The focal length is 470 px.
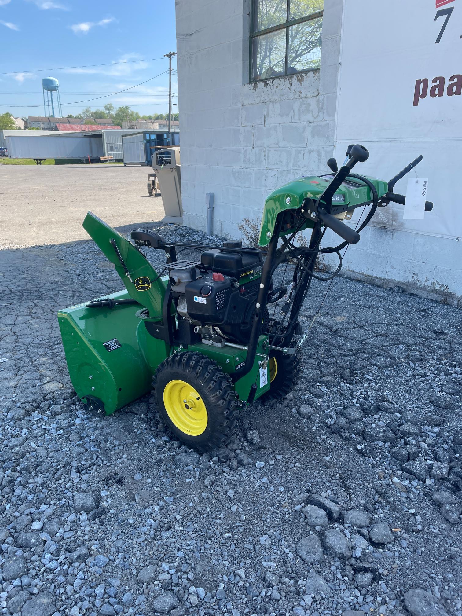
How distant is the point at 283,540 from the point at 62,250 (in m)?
7.18

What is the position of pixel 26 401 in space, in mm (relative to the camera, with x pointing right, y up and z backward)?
(-1494, -685, -3430)

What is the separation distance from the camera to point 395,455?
280 centimetres

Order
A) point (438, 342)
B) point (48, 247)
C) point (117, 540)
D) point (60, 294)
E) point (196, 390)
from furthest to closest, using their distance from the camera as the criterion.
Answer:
point (48, 247) → point (60, 294) → point (438, 342) → point (196, 390) → point (117, 540)

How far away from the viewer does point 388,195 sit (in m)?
2.68

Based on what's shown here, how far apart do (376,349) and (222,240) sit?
192 inches

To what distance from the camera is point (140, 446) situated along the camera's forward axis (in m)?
2.93

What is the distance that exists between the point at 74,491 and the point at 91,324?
3.47 ft

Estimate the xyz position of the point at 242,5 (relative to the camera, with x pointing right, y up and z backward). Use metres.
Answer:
(0.17, 4.58, -7.11)

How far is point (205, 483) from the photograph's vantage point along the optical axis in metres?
2.61

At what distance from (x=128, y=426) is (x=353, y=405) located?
1570 millimetres

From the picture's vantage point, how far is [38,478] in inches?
105

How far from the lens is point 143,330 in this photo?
10.8ft

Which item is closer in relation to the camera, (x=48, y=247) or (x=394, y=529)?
(x=394, y=529)

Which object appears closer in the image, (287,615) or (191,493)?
(287,615)

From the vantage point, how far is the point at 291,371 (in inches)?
127

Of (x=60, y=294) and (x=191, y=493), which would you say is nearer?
(x=191, y=493)

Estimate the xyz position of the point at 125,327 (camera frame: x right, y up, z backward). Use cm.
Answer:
(-73, -14, -327)

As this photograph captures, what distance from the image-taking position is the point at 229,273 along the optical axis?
271cm

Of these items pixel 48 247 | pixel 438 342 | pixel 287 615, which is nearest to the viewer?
pixel 287 615

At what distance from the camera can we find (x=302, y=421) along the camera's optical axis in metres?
3.18

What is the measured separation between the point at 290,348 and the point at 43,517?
1.58 m

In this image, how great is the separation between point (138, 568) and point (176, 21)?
360 inches
